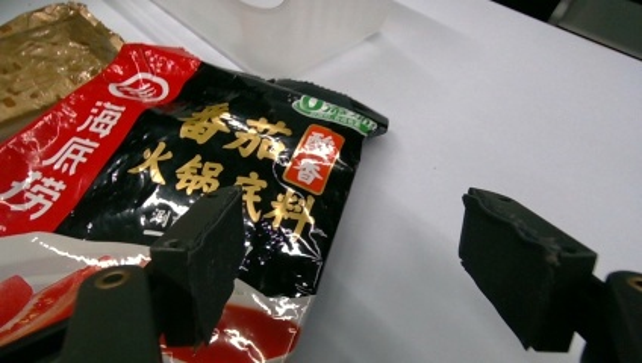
### How far off is pixel (439, 82) from whoever took this picture in inches? Just the number.
9.5

### How far off is pixel (430, 322) from whoever took this picture in inches? Just the number.
5.3

### How far off is pixel (624, 247) from whoever took this picture in inches? Just the number.
6.6

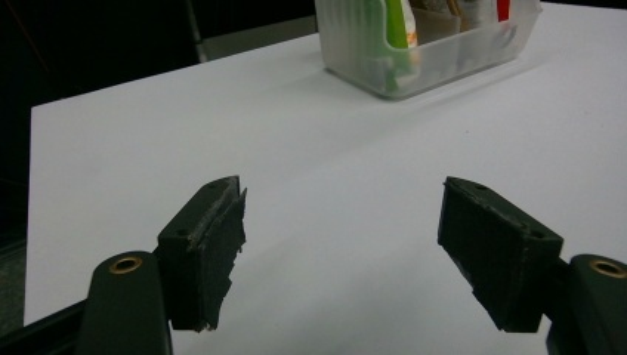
### How far off is pixel (553, 150) from whoever took this picture in inches? Just the number.
9.4

### How far off is pixel (417, 210) from whoever took this picture in inches? Just the number.
7.8

### How far off is pixel (252, 295) from whoever took this picture in inches? Just the number.
6.3

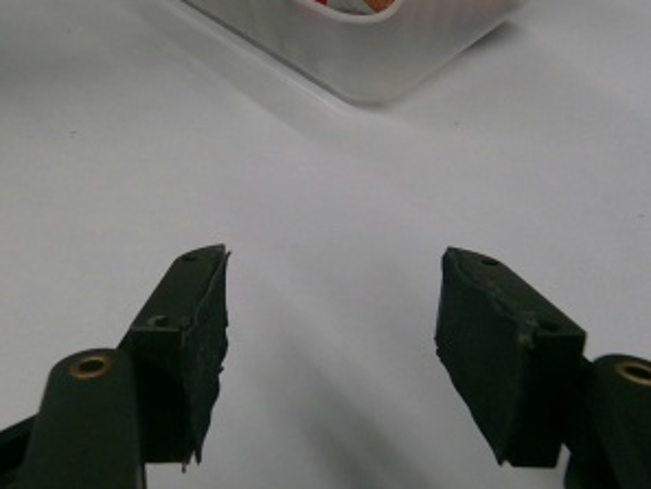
### How far off is pixel (110, 253) from whoever took this picture in inches? Just the number.
6.9

### How far off is pixel (356, 435) from whoever took this picture in inches? Just the number.
5.3

### How far off is pixel (281, 266) from whoever took this picture in inches? Just the number.
6.8

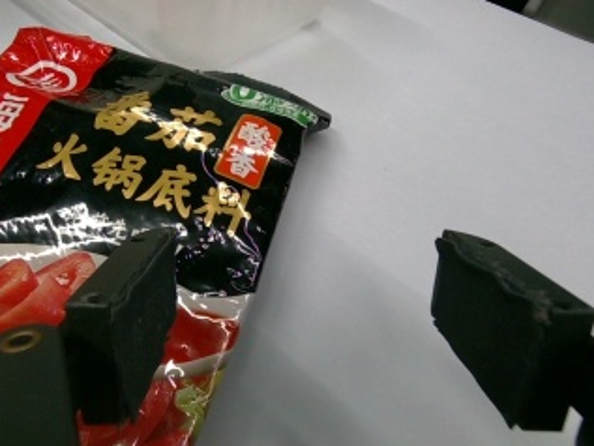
### How far off is pixel (475, 282) from whoever took this picture in inches? Just the number.
3.4

### How far off is pixel (253, 347) from whoever took this picture in inches? Just the number.
5.6

### How far off is pixel (23, 44) from whoever took this picture in inches? Just the number.
6.8

